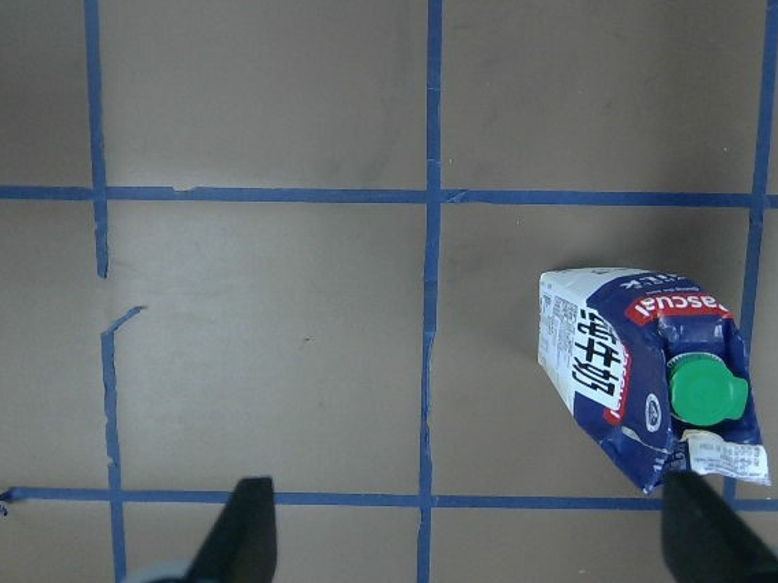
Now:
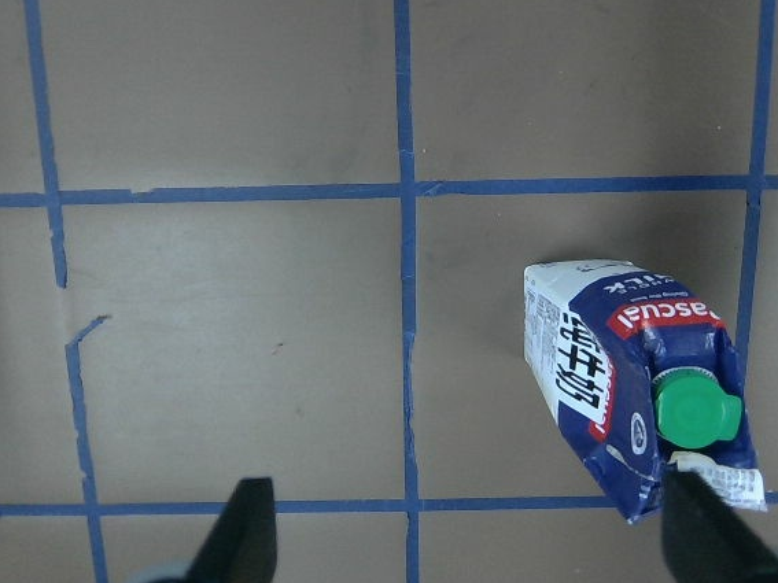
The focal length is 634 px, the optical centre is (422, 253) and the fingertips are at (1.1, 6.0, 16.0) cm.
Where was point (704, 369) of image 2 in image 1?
[714, 355]
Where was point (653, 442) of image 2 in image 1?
[667, 418]
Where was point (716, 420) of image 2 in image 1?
[725, 400]
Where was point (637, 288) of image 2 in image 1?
[652, 284]
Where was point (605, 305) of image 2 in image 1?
[622, 298]
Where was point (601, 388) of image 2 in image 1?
[616, 377]
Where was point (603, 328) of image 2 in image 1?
[620, 318]
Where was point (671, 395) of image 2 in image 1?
[684, 376]
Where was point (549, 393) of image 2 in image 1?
[564, 386]
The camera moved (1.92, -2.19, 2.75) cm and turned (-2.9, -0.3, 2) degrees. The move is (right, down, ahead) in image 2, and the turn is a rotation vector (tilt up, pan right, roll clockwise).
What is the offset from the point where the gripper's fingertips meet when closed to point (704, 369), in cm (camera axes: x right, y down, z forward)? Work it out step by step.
In image 1: (714, 355)
Lens distortion: small
With the camera's turn undone = (714, 355) rotated by (2.9, 0.3, -2) degrees = (719, 312)
Disparity in y = 312 - 369 = -57 px
Pixels from centre = 312 - 253 = 59 px
Depth = (focal length * move down - pixels from centre * move ahead) / disparity = (634 * (-2.19) - 59 * 2.75) / (-57) = (-1388.46 - 162.25) / (-57) = -1550.71 / (-57) = 27.2 cm
Right of the camera = (x - centre x) * depth / focal length = (704 - 422) * 27.2 / 634 = 12.1 cm
Down from the camera = (y - centre y) * depth / focal length = (369 - 253) * 27.2 / 634 = 5.0 cm
From the fingertips = (right, down, depth) - fingertips = (12.1, 5.0, 27.2) - (1.1, 6.0, 16.0) = (11.0, -1.0, 11.2) cm
Is that point where the fingertips would close? no
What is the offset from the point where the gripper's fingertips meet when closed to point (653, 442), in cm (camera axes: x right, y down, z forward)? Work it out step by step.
In image 1: (667, 418)
Lens distortion: small
With the camera's turn undone = (667, 418) rotated by (2.9, 0.3, -2) degrees = (673, 376)
Disparity in y = 376 - 442 = -66 px
Pixels from centre = 376 - 253 = 123 px
Depth = (focal length * move down - pixels from centre * move ahead) / disparity = (634 * (-2.19) - 123 * 2.75) / (-66) = (-1388.46 - 338.25) / (-66) = -1726.71 / (-66) = 26.2 cm
Right of the camera = (x - centre x) * depth / focal length = (653 - 422) * 26.2 / 634 = 9.5 cm
Down from the camera = (y - centre y) * depth / focal length = (442 - 253) * 26.2 / 634 = 7.8 cm
From the fingertips = (right, down, depth) - fingertips = (9.5, 7.8, 26.2) - (1.1, 6.0, 16.0) = (8.4, 1.8, 10.2) cm
Is that point where the fingertips would close? no
